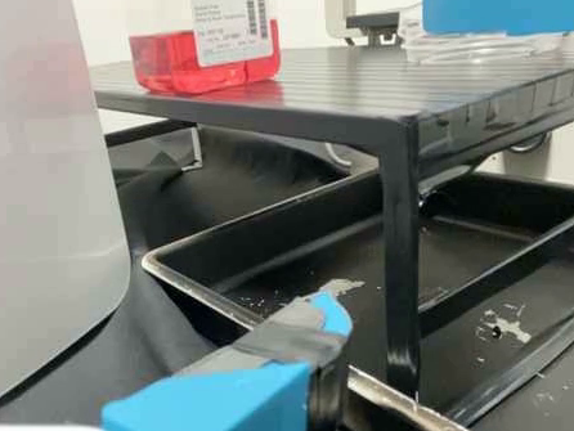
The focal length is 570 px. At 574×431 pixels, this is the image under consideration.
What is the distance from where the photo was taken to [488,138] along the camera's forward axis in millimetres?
232

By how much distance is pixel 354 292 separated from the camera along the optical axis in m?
0.41

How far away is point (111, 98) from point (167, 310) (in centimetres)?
14.9

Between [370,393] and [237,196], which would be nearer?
[370,393]

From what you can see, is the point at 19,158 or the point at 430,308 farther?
the point at 19,158

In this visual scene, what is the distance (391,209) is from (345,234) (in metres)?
0.28

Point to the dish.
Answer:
[472, 45]

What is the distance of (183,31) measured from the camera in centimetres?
32.2

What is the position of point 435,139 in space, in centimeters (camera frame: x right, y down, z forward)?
(5.2, -2.7, 21.0)

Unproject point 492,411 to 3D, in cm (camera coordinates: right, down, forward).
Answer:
(10.0, 9.6, 28.7)

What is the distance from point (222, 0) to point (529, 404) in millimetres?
264

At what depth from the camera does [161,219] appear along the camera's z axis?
572 millimetres

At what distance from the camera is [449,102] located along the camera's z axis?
22.1 centimetres

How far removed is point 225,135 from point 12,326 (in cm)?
48.6

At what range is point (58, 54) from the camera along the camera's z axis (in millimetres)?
330

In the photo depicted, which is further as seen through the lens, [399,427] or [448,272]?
[448,272]

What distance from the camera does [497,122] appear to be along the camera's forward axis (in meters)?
0.23

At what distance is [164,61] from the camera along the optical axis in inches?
13.18
